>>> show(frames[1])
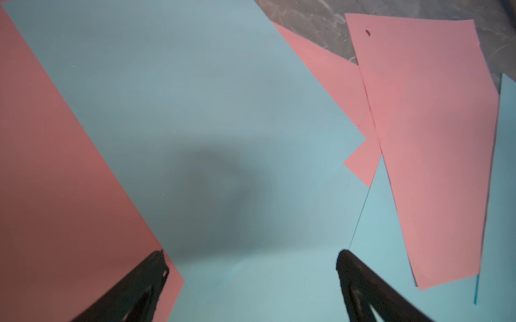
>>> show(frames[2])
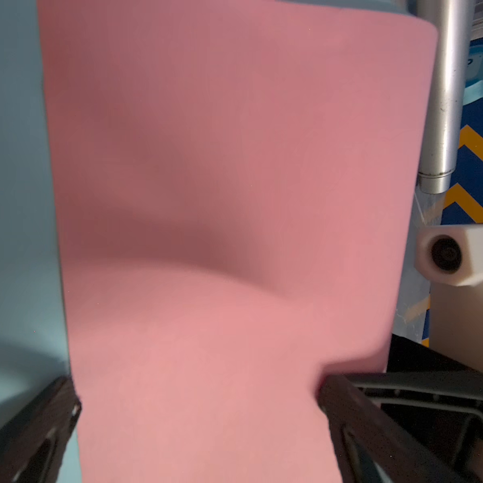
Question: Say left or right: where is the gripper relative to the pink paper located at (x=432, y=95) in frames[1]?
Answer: left

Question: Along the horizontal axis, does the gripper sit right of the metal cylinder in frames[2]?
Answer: no

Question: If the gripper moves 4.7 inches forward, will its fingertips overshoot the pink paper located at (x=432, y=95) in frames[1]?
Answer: no

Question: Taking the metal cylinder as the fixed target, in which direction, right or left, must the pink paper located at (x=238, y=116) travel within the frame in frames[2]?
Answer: right

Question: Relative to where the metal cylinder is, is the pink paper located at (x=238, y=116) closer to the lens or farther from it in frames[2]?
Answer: closer

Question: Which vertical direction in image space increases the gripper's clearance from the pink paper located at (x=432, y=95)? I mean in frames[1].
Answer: down

